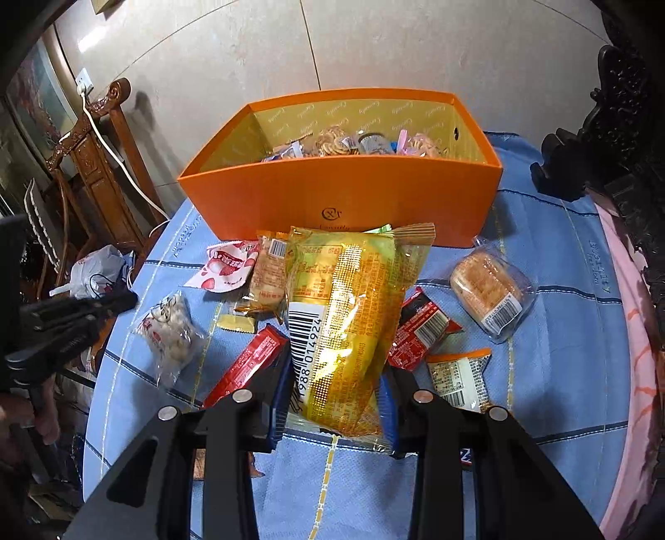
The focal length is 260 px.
The small yellow sachet near (237, 324) is at a depth of 25.3 centimetres.
The range from the camera to the yellow pack near (341, 324) is 9.1 centimetres.
The small yellow sachet near (237, 324) and the pink pack near (227, 266) are 6.7 centimetres apart.
distance from the spot at (295, 317) to the yellow pack near (341, 324) is roughly 1.9 centimetres
The photo places the spot at (397, 119) at a depth of 33.0 centimetres.
